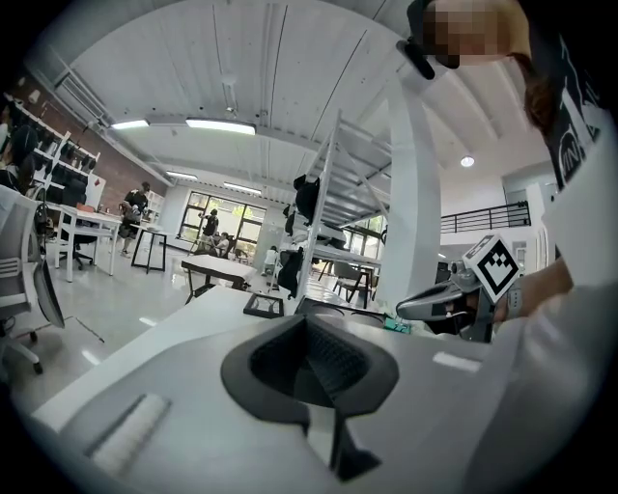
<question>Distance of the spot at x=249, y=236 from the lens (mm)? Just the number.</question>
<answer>4217</answer>
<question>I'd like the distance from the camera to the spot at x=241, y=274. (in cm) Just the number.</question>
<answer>127</answer>
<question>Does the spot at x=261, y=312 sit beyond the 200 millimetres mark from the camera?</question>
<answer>Yes.</answer>
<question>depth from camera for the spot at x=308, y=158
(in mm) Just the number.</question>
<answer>2836</answer>
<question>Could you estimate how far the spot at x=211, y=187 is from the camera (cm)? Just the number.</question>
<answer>406</answer>
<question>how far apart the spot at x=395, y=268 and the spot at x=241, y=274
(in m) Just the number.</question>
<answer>1.22</answer>
